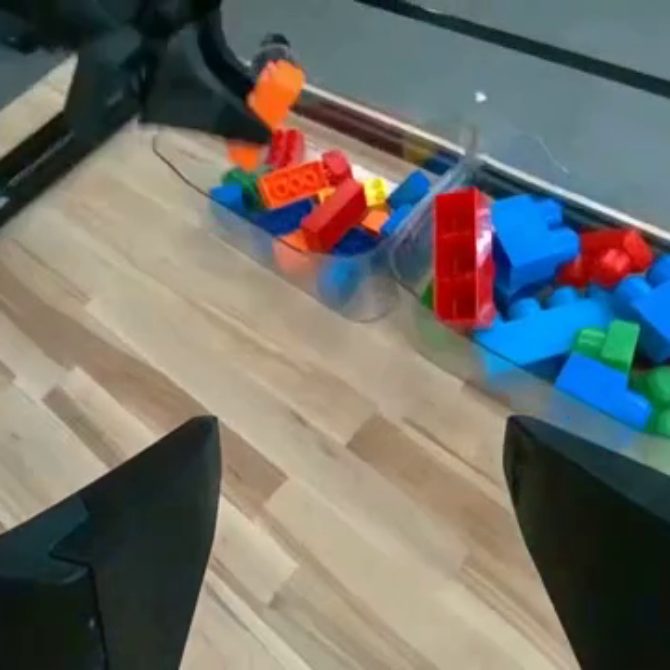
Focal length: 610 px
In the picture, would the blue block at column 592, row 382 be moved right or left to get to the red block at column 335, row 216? left
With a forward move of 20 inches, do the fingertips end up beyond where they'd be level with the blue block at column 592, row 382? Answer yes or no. yes
